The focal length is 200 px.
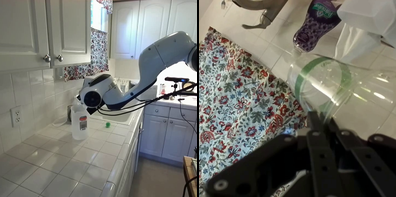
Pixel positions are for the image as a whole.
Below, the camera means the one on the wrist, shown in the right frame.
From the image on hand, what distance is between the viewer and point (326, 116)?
0.495 feet

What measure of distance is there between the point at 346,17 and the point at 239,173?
0.21 m

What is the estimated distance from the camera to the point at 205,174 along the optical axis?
25.42 inches

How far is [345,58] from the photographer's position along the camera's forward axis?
0.40 metres

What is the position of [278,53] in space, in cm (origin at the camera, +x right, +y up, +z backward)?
(-8.0, 19.0, -84.1)

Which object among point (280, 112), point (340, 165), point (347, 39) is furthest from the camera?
point (280, 112)

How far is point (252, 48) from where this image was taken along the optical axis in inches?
39.57

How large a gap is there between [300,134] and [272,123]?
1.280 ft

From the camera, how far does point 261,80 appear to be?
24.22 inches

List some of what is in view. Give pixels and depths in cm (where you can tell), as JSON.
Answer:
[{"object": "jar", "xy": [345, 86]}, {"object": "purple soap bottle", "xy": [315, 26], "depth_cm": 57.1}]

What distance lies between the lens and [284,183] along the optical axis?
0.377 ft

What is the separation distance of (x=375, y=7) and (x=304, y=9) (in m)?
0.70

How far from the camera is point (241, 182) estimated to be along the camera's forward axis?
84 mm

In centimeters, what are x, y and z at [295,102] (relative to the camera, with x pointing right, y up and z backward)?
(-0.6, -1.0, -50.5)

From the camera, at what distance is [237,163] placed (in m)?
0.10

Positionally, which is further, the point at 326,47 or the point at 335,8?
the point at 326,47

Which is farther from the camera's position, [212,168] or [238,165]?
[212,168]
